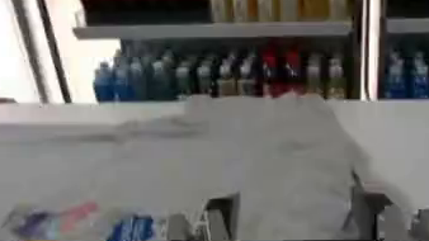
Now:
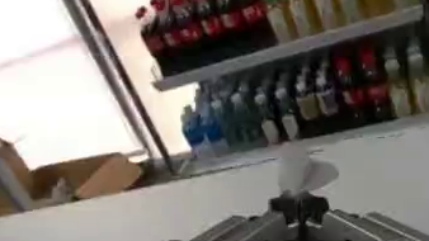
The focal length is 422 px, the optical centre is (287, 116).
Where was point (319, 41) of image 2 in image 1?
[252, 30]
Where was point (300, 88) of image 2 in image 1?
[223, 70]
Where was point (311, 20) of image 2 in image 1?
[249, 9]
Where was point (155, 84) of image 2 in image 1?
[76, 30]
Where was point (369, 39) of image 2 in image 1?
[298, 42]
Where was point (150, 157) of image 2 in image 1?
hidden
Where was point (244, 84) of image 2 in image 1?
[169, 54]
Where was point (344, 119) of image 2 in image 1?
hidden
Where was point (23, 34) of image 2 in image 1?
out of view
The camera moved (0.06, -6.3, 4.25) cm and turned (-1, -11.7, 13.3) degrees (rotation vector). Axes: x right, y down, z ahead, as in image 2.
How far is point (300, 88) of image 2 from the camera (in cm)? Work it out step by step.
Same point in image 1: (223, 70)
Lens distortion: small
Without the rotation = (223, 70) rotated by (1, 11.7, -13.3) degrees = (299, 69)
Parallax in y = 69 - 88 = -19 px
Pixels from centre = 69 - 116 = -47 px
Depth = (focal length * move down - pixels from centre * move ahead) / parallax = (422 * (-6.3) - (-47) * 4.25) / (-19) = (-2658.6 - (-199.75)) / (-19) = -2458.85 / (-19) = 129.4 cm
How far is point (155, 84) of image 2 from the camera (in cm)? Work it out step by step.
Same point in image 1: (76, 30)
Lens distortion: small
Without the rotation = (76, 30) rotated by (1, 11.7, -13.3) degrees = (161, 67)
Parallax in y = 67 - 84 = -17 px
Pixels from centre = 67 - 116 = -49 px
Depth = (focal length * move down - pixels from centre * move ahead) / parallax = (422 * (-6.3) - (-49) * 4.25) / (-17) = (-2658.6 - (-208.25)) / (-17) = -2450.35 / (-17) = 144.1 cm
